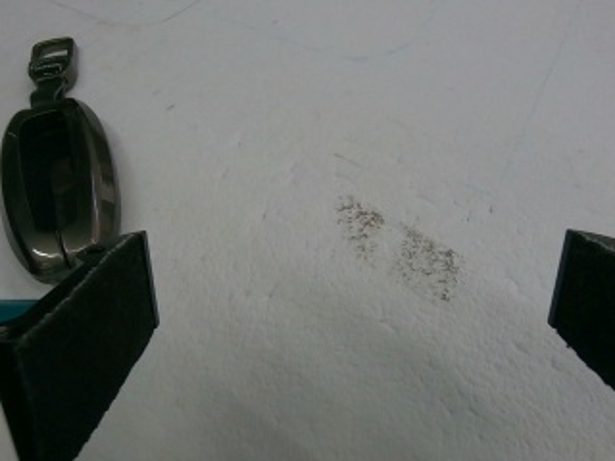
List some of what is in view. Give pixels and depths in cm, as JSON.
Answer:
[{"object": "dark fob", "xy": [60, 187], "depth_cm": 14.9}]

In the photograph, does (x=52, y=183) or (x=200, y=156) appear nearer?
(x=52, y=183)

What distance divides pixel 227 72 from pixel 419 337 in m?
0.159

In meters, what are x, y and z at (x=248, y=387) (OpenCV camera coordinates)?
(-0.017, 0.046, 0.124)

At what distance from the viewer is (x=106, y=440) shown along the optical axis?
0.116 meters

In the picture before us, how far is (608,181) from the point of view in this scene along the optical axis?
0.550 ft

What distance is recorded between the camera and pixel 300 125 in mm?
188

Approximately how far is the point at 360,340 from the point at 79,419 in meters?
0.083

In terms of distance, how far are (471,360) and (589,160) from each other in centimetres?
10.7

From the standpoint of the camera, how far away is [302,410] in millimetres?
120

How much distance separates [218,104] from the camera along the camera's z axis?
197 mm

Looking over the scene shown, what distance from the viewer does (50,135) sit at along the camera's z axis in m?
0.164

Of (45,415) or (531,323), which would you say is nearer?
(45,415)

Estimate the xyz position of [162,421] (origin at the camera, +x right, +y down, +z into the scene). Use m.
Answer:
(-0.041, 0.055, 0.119)

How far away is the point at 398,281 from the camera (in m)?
0.143

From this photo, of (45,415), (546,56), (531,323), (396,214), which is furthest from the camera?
(546,56)

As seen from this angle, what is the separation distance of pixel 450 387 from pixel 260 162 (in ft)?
0.363

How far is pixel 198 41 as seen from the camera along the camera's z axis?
22.8 centimetres
